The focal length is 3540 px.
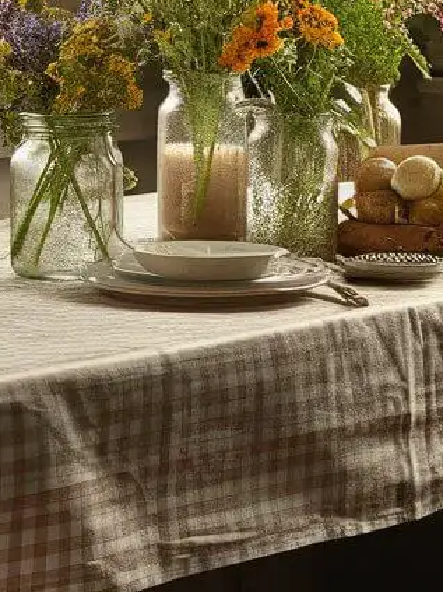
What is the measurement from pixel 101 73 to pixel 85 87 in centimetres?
3

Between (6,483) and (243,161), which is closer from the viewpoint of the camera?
(6,483)

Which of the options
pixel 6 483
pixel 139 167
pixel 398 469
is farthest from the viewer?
pixel 139 167

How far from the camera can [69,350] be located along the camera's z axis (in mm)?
4319

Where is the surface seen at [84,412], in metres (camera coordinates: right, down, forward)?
(-0.16, 0.14, 4.19)

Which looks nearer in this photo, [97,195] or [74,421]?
[74,421]

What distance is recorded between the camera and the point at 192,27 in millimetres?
5009

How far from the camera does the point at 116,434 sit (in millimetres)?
4258

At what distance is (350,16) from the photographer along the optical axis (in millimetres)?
5585

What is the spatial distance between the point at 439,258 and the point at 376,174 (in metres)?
0.21

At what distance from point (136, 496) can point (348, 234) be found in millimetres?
1158

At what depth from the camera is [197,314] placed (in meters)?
4.75

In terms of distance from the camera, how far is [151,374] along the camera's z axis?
4312mm

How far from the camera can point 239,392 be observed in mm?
4479

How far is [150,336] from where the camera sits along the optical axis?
4480 millimetres

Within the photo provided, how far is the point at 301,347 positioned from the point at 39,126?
0.58 m

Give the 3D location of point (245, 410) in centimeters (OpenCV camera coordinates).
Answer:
(3, 15, 450)

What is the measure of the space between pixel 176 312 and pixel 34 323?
258 millimetres

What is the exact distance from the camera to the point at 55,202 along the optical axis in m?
5.02

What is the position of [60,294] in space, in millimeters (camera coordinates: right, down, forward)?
(-222, -2, 4911)

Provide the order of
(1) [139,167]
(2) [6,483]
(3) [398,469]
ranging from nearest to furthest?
(2) [6,483], (3) [398,469], (1) [139,167]

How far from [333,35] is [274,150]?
223mm
